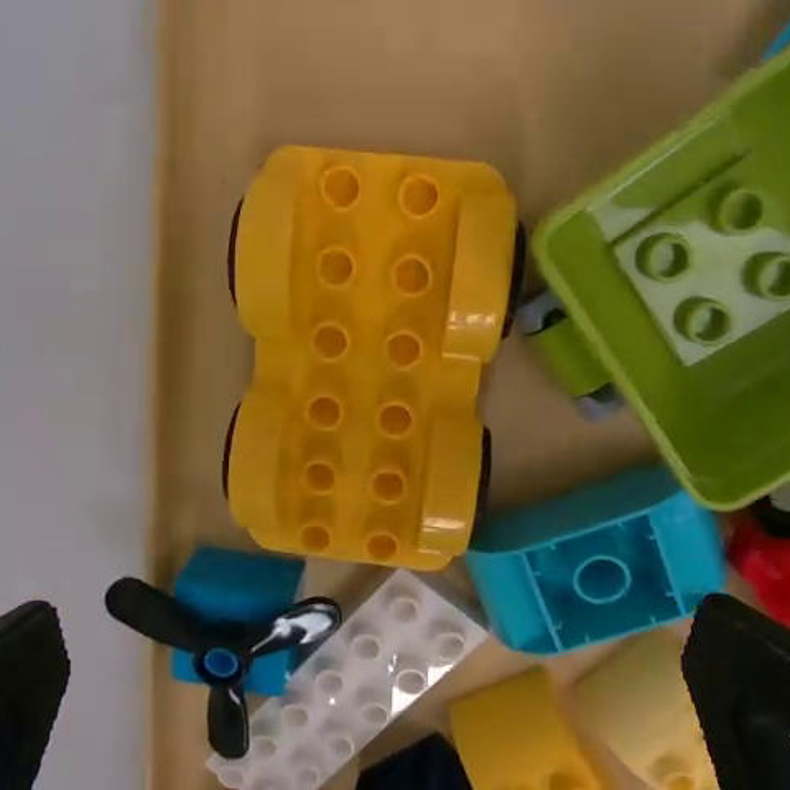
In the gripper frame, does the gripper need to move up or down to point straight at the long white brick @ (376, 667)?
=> down
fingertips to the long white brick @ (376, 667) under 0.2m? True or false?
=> true
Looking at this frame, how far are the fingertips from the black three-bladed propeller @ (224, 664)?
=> 0.100m
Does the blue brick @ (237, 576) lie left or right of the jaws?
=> left
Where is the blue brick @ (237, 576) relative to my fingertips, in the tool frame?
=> left by 0.039m / down by 0.051m / forward by 0.070m
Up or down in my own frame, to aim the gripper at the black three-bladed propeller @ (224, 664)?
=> down
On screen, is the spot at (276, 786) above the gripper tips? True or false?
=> false
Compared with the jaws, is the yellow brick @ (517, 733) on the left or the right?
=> right
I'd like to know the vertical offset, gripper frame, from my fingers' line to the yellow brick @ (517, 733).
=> down by 0.093m
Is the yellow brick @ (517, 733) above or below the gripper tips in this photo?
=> below
